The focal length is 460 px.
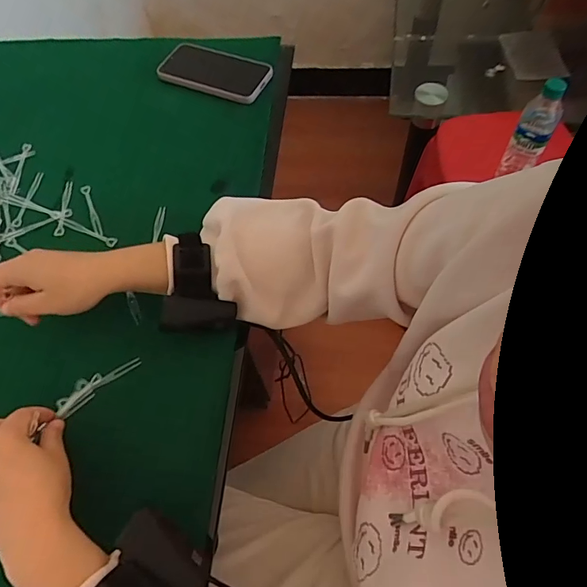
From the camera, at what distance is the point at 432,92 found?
3.467 ft

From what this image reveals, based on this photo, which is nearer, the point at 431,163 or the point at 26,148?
the point at 26,148

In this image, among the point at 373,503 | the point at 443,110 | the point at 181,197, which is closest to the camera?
the point at 373,503

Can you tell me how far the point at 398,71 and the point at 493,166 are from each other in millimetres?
641

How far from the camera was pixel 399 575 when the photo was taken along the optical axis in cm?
32.3

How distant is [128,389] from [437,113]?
0.927 m

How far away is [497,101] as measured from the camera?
3.535 feet

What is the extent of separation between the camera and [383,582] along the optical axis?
332 millimetres

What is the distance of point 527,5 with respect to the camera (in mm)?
1229

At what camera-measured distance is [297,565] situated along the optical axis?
489mm

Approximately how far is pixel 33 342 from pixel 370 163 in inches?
44.56

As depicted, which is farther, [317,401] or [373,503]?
[317,401]

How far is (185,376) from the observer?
0.515 metres

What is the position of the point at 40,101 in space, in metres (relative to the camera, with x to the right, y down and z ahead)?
(-0.354, -0.268, 0.636)

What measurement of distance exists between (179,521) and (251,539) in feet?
0.306

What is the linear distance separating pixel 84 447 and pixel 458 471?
1.191 feet

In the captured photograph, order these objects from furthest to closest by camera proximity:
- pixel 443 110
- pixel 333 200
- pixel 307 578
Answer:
pixel 333 200
pixel 443 110
pixel 307 578

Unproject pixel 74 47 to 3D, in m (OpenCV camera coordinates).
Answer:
(-0.332, -0.374, 0.691)

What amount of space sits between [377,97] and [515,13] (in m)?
0.508

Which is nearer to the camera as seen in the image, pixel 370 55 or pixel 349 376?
pixel 349 376

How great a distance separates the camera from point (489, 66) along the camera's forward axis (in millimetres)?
1073

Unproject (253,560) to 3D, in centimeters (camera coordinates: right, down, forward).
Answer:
(-4.3, 28.9, 49.3)

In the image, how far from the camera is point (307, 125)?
1508 millimetres
